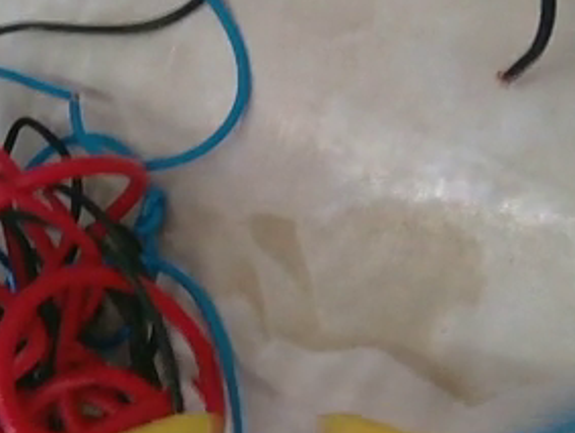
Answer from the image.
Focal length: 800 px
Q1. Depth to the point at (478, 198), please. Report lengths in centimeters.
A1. 12.0cm

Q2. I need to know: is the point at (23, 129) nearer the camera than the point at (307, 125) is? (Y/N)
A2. N

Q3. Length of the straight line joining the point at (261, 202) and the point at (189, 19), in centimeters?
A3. 3.6cm

